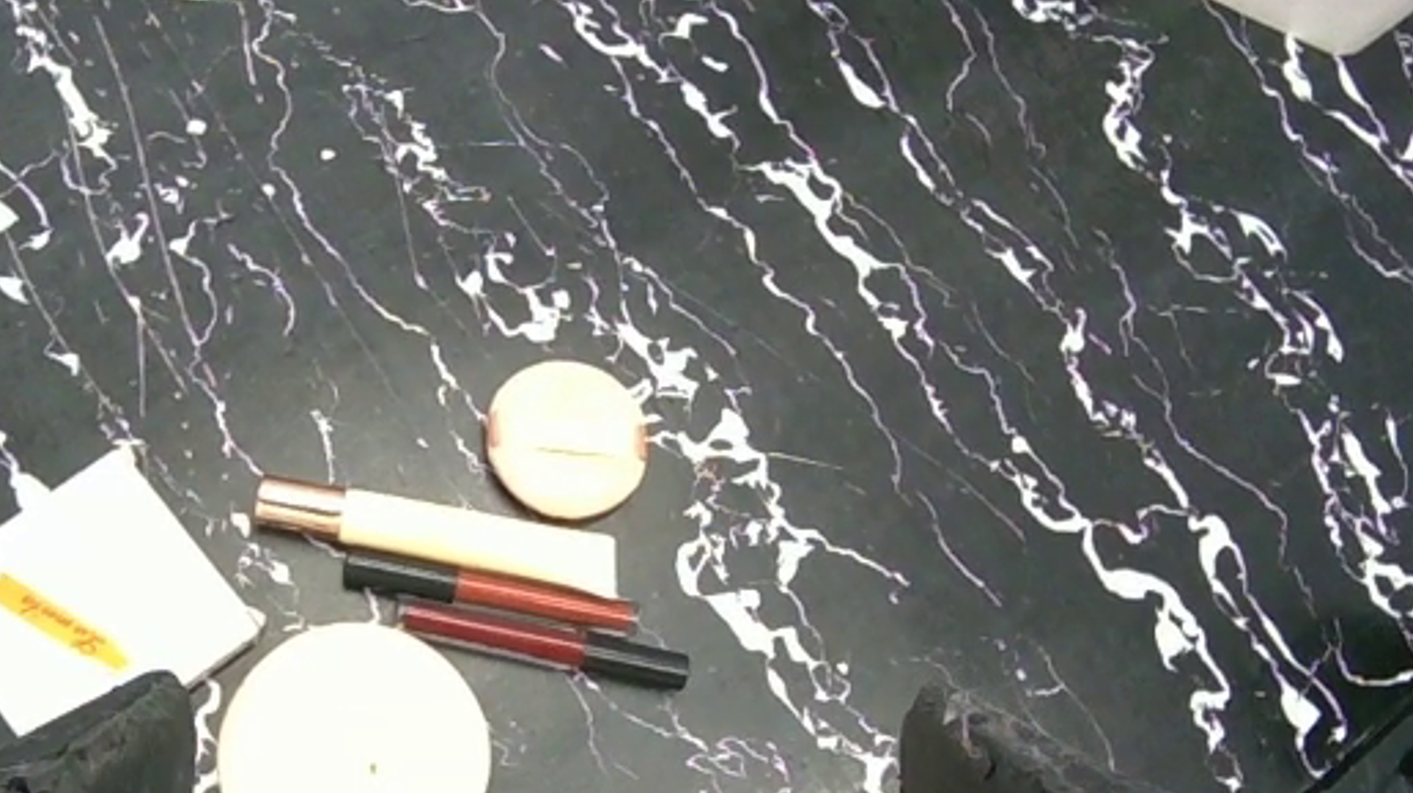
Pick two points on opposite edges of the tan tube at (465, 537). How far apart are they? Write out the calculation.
Actual size ≈ 12.4 cm
Edge pixels: (260, 497), (612, 567)
Size in the image = √((612 − 260)² + (567 − 497)²) = 359 px
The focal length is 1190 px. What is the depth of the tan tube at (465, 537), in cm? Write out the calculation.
Depth = focal length × actual size / size in the image = 1190 × 12.4 / 359 = 41.1 cm
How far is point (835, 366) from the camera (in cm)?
47.0
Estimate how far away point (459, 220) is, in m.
0.452
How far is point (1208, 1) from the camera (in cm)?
55.4
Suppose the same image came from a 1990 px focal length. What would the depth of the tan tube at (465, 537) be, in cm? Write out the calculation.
Depth = focal length × actual size / size in the image = 1990 × 12.4 / 359 = 68.7 cm
